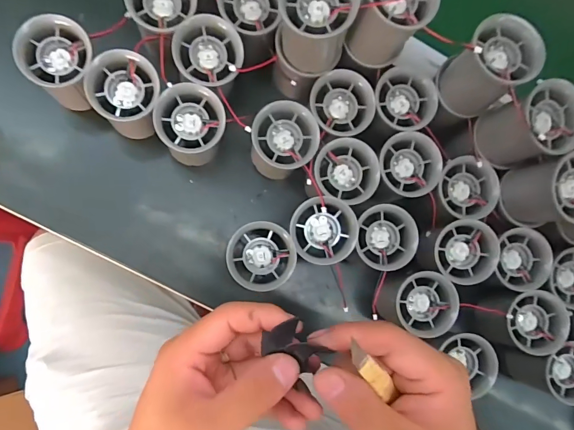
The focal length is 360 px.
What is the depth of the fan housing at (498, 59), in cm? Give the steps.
Endpoints: (439, 101), (540, 35)
Actual size ≈ 9.9 cm
Size in the image = √((540 − 439)² + (101 − 35)²) = 121 px
Depth = focal length × actual size ÷ size in the image = 360 × 9.9 ÷ 121 = 29.5 cm
